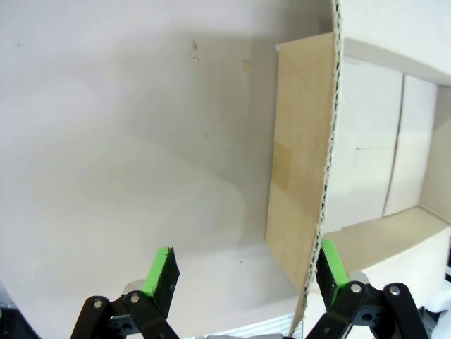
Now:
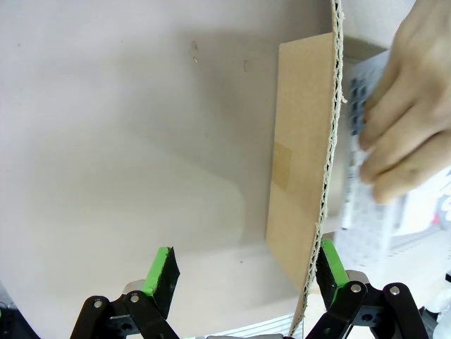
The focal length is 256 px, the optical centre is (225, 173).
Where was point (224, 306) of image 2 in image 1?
[223, 306]
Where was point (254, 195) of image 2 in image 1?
[254, 196]
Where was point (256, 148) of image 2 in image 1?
[255, 149]
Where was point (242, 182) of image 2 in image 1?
[242, 183]
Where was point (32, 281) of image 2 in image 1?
[31, 281]
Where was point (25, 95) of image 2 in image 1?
[24, 96]
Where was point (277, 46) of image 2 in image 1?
[277, 46]
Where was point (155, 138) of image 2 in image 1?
[154, 139]
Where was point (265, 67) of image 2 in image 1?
[265, 67]
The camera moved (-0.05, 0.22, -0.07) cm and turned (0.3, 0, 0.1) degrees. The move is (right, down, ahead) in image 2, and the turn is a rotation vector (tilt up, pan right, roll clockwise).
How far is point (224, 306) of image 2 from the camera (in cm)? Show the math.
Same point in image 1: (223, 306)
Lens distortion: too large to triangulate
Depth by eye ≈ 36.2 cm
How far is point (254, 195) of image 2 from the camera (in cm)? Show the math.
Same point in image 1: (254, 196)
Lens distortion: small
Without the rotation = (254, 196) rotated by (-0.3, 0, -0.1) degrees = (254, 197)
Disparity in y = 197 - 195 = 2 px, too small to triangulate
Depth by eye ≈ 30.7 cm
